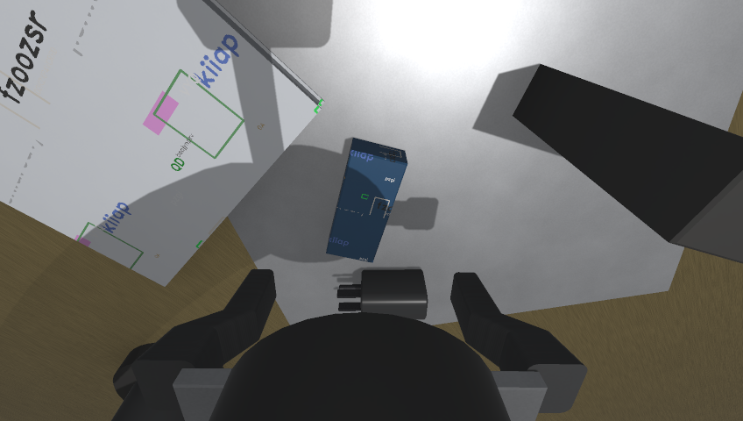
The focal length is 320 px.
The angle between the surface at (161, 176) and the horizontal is 0 deg.
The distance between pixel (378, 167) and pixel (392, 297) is 8.6cm.
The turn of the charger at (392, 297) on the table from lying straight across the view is 1 deg.
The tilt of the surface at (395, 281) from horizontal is 90 deg.
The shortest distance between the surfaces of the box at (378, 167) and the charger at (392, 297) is 1.9cm.
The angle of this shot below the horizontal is 57 deg.
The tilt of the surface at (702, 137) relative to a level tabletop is 90 deg.
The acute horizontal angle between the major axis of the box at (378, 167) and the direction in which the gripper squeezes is 77 deg.
